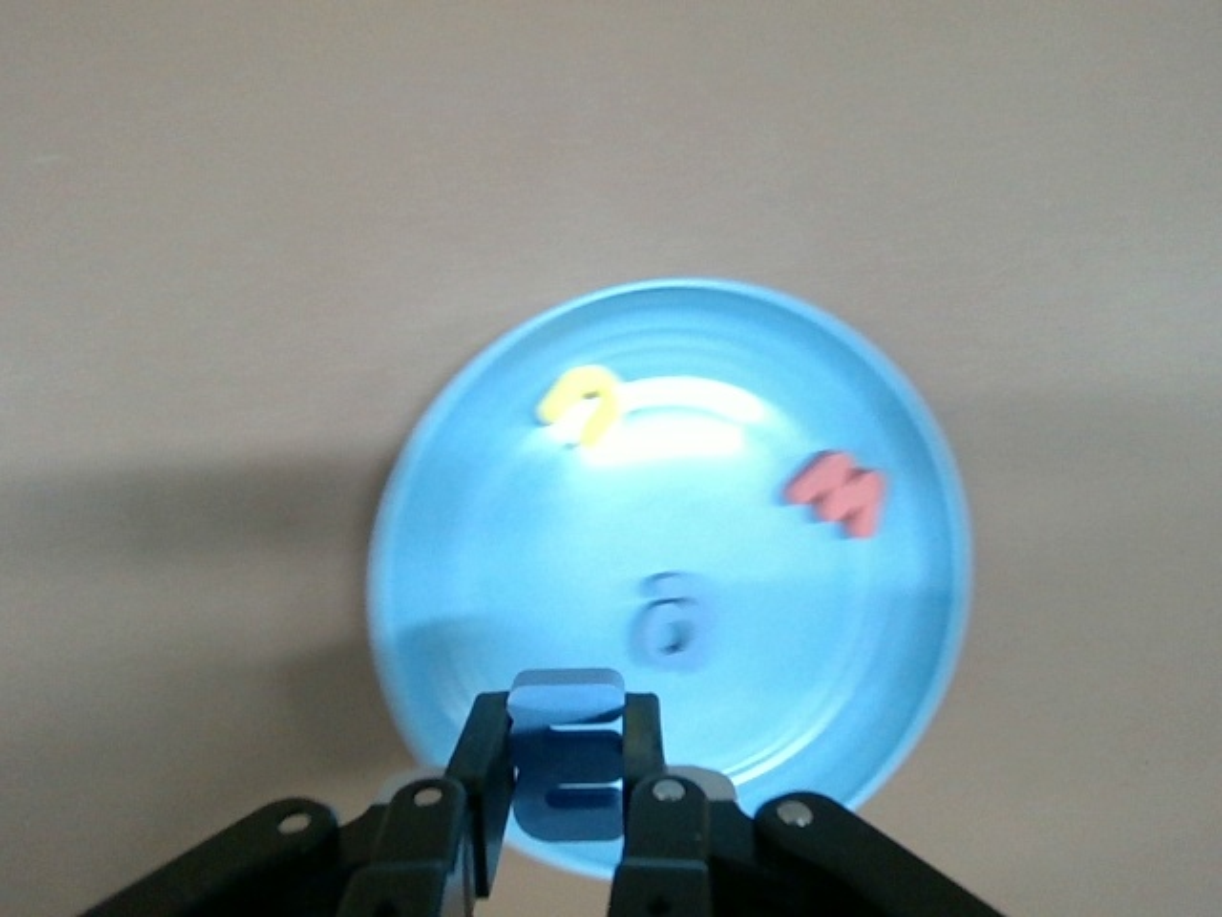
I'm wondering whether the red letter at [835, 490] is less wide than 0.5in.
No.
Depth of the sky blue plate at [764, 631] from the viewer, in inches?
Around 10in.
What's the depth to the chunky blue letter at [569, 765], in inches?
5in from the camera.
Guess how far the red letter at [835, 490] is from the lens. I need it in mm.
Somewhere near 263mm.
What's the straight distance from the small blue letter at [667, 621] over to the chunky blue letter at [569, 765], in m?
0.12m
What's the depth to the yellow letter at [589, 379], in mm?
About 244mm.
